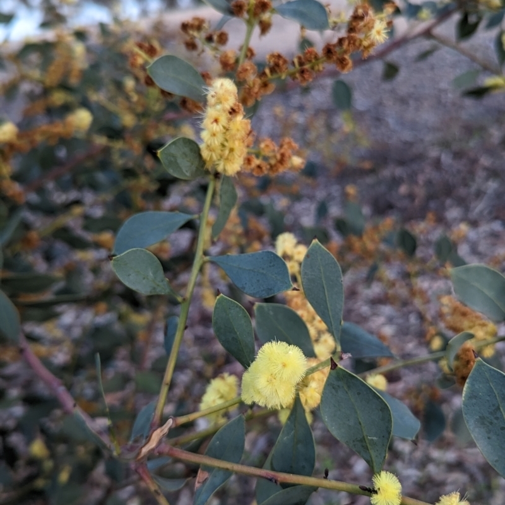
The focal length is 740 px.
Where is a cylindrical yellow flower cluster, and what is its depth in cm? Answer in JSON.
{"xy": [224, 129], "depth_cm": 19.2}
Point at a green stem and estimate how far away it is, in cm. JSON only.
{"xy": [185, 306], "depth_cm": 18.9}
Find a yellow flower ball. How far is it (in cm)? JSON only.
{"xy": [274, 375], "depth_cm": 16.9}
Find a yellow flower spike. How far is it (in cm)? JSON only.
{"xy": [219, 394], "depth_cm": 20.5}
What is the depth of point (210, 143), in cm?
19.4
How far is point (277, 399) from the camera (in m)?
0.169
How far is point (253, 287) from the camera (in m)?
0.186
